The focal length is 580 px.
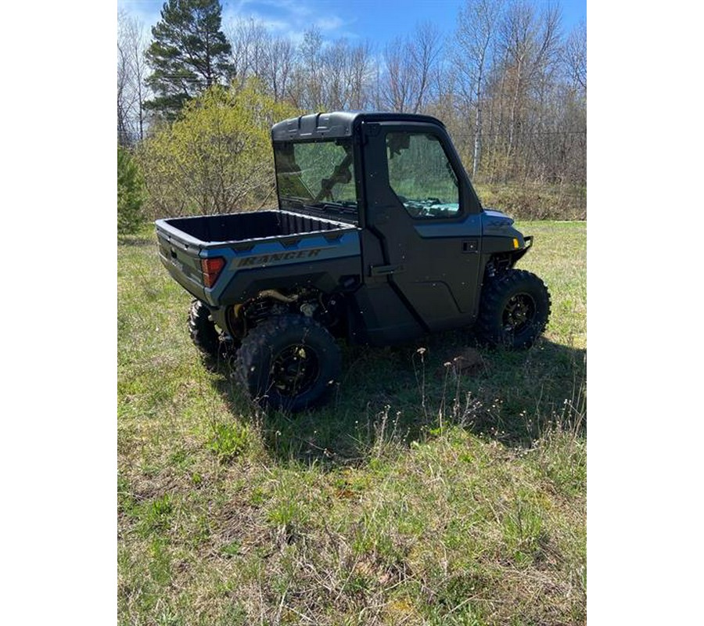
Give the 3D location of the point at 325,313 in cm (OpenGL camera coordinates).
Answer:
(-19, 0, -423)

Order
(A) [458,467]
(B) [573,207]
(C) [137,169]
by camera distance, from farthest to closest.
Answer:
(B) [573,207] > (C) [137,169] > (A) [458,467]

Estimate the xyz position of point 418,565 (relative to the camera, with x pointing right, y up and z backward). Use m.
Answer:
(0.28, -1.06, -2.42)

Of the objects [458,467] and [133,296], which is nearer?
[458,467]

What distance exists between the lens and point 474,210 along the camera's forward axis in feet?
14.6

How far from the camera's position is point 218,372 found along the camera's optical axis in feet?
15.3

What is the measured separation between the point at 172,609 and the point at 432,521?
3.86 feet

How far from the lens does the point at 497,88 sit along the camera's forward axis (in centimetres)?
1991

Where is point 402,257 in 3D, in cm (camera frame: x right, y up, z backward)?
(36, 39, -406)

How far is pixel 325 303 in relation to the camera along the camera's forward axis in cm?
424

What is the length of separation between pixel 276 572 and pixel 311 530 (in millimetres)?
310

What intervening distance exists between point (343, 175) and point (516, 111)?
59.8 feet

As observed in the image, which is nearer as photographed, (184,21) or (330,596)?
(330,596)

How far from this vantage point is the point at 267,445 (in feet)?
11.2

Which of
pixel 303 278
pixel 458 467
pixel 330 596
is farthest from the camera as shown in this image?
pixel 303 278

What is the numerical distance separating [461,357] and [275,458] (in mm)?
1849

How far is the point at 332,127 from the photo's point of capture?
4035 millimetres

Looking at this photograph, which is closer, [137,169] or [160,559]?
[160,559]

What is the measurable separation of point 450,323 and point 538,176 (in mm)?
16489

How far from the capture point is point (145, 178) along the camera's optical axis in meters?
14.5

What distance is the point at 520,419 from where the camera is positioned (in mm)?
3766

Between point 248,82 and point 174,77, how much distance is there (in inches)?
252

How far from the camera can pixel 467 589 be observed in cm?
230
